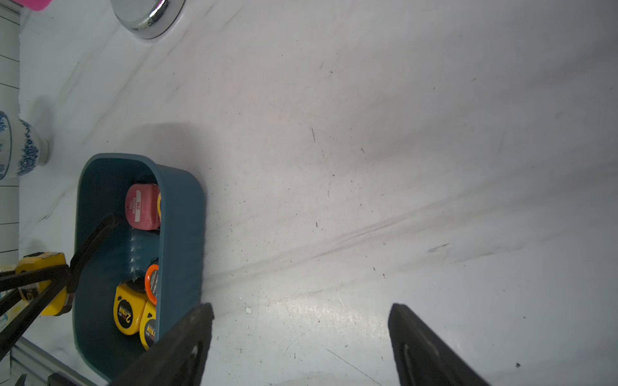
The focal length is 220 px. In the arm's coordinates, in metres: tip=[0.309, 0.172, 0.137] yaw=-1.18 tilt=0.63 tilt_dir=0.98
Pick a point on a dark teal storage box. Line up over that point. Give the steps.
Dark teal storage box: at (119, 263)
Where the gripper would land: (349, 256)
Offset right in the picture ≈ -0.330 m
Offset up in the picture ≈ -0.037 m
Picture right, in the arm's axes = (cos(yaw), sin(yaw)) = (cos(-1.18), sin(-1.18)) = (0.381, -0.925)
Picture up, in the arm's axes = (-sin(yaw), cos(yaw)) = (0.925, 0.381)
Move = offset right × picture right + offset up × picture up = -0.330 × (0.381, -0.925) + (-0.037) × (0.925, 0.381) = (-0.160, 0.291) m
Goal = tip + move = (0.309, 0.172) + (-0.160, 0.291) = (0.149, 0.463) m
Distance to move = √((-0.160)² + 0.291²) = 0.332 m
Lined up before moving (within 0.02 m)? 0.332 ≥ 0.02, so no
